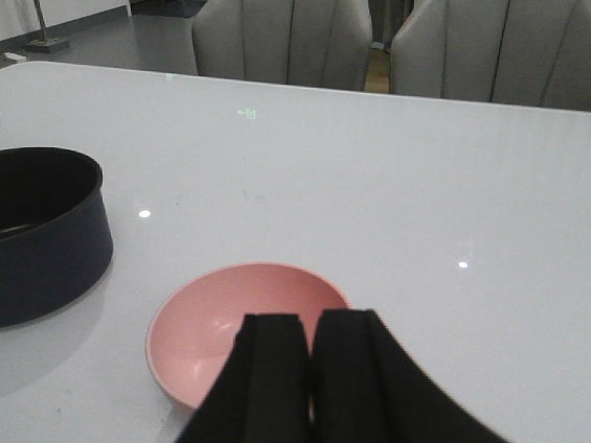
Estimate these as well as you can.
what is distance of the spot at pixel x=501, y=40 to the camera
1.164 m
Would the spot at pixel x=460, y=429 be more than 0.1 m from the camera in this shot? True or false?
False
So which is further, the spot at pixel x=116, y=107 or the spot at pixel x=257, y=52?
The spot at pixel x=257, y=52
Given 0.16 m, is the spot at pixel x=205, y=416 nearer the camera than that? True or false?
True
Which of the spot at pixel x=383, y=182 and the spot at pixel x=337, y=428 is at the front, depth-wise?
The spot at pixel x=337, y=428
